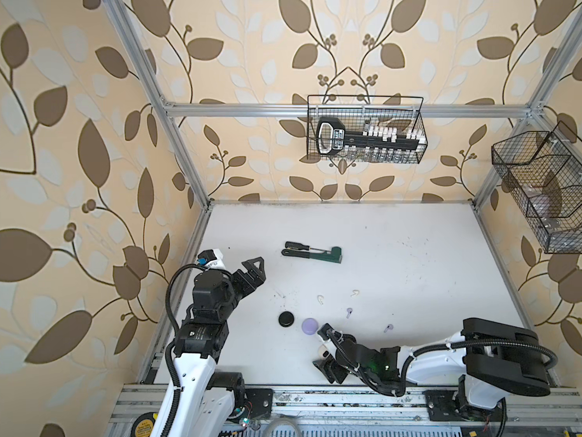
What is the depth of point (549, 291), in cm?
87.9
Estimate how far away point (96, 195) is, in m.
0.692
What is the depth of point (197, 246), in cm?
111.6
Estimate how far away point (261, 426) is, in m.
0.720
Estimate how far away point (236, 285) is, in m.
0.669
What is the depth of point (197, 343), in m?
0.525
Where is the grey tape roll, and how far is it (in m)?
(281, 421), 0.695 m
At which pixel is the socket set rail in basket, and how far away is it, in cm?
(373, 141), 84.6 cm
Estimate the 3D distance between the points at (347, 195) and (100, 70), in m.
0.883
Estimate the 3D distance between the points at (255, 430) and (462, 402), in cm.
50.7
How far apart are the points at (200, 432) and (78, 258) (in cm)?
45.9
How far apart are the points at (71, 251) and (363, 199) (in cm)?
97.6
